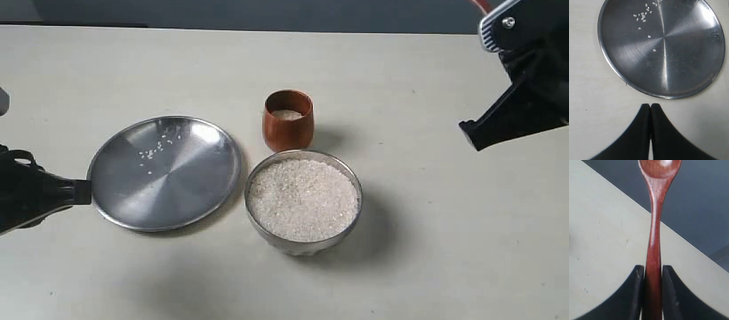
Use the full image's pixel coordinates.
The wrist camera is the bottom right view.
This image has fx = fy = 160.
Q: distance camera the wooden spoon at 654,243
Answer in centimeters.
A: I'd estimate 11.4 centimeters.
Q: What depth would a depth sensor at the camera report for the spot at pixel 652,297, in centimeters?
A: It's about 10.1 centimeters away.
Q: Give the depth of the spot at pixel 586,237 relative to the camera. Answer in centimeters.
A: Somewhere near 40.3 centimeters.
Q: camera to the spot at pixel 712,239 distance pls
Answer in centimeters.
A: Estimated at 95.0 centimeters.
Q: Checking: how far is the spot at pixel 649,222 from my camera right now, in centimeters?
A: Its depth is about 57.4 centimeters.
